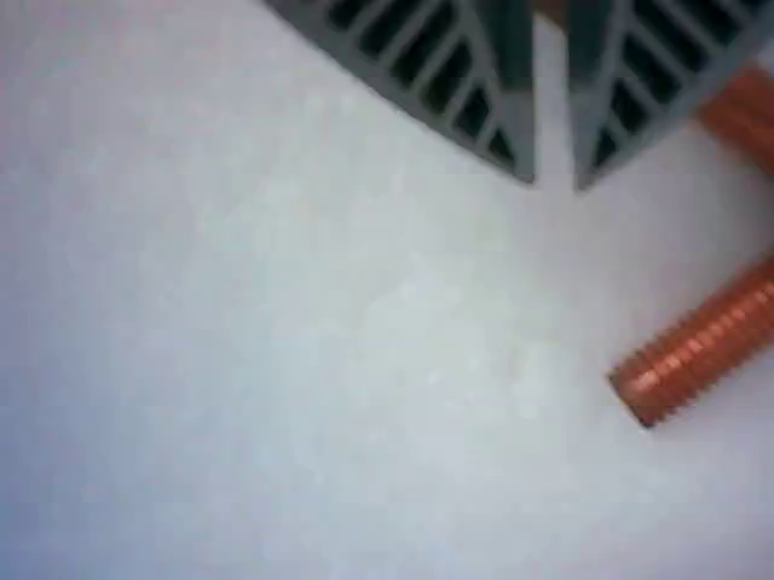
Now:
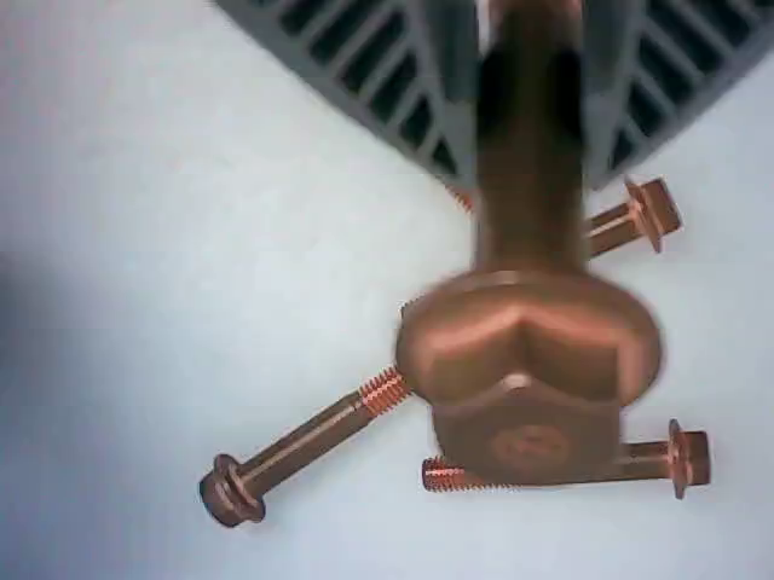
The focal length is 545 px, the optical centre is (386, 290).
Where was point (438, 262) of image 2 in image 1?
[287, 205]
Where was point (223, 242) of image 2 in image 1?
out of view
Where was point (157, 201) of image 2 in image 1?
out of view
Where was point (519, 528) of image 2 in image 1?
out of view
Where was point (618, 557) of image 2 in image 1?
out of view
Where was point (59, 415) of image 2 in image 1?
out of view
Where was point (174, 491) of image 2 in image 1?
out of view
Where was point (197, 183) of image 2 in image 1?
out of view
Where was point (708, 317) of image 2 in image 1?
out of view
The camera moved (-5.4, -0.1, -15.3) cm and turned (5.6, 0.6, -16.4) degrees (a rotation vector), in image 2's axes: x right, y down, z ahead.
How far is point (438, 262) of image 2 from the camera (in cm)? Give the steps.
Same point in image 1: (287, 205)
Lens distortion: small
Corrected for the turn = (287, 205) rotated by (-5.6, -0.6, 16.4) degrees = (303, 233)
Shift in x = 303 − 438 = -135 px
Pixels from centre = 303 − 386 = -83 px
Depth = (focal length × move right − pixels from centre × move ahead) / shift = (545 × (-5.4) − (-83) × (-15.3)) / (-135) = (-2943 − 1269.9) / (-135) = -4212.9 / (-135) = 31.2 cm
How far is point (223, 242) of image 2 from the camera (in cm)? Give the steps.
Same point in image 1: out of view, so can't triangulate
Depth ≈ 32.4 cm
